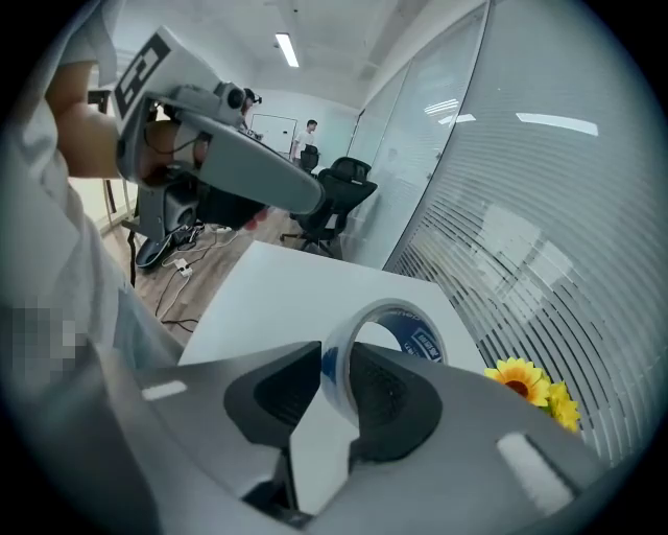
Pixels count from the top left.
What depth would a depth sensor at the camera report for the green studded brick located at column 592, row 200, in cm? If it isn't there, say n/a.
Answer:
n/a
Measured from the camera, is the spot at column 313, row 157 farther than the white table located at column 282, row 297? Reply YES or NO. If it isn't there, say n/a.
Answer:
YES
